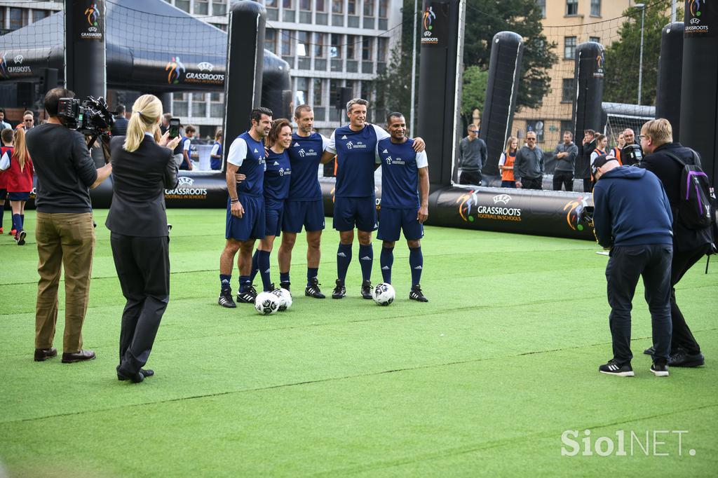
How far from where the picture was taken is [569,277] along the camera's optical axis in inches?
423

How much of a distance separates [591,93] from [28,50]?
50.3 ft

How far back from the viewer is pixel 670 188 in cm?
638

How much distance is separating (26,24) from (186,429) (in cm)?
5001

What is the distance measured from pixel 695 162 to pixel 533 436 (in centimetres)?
280

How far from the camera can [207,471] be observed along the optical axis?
166 inches

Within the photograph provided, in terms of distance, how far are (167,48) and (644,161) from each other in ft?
69.3

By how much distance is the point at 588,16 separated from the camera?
5034 cm

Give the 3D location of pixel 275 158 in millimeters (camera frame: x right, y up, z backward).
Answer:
(-809, 789, -8766)

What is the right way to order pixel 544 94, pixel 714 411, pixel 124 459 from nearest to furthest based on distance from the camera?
pixel 124 459 → pixel 714 411 → pixel 544 94

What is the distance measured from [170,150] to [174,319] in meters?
2.55

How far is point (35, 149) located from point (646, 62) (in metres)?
37.4

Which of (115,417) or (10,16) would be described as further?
(10,16)

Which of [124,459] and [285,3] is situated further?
[285,3]

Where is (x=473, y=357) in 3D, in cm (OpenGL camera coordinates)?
(84, -87, -662)

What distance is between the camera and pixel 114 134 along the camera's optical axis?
42.6 feet

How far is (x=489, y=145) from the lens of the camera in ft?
75.9

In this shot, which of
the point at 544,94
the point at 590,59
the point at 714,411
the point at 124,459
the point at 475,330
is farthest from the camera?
the point at 544,94

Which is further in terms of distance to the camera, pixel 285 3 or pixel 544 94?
pixel 285 3

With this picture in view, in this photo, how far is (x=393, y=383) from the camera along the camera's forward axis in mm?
5863

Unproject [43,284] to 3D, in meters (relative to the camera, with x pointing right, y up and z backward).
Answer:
(-2.22, -0.32, -6.33)

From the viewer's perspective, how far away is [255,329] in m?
7.53

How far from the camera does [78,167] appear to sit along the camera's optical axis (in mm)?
6074
